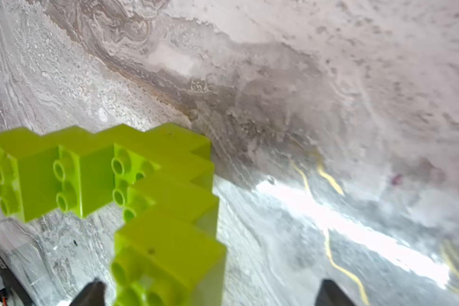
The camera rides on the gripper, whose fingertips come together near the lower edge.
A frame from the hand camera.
fingertip centering move for the small square lime-green studded brick at <167, 267>	left: 12mm; up: 6mm
fingertip centering move for the stepped lego assembly at <72, 169>	left: 62mm; up: 2mm
forward gap from fingertips along the tool axis to the stepped lego assembly at <72, 169>	59mm
remaining stroke from the jaw tips to the small square lime-green studded brick at <167, 267>	6mm
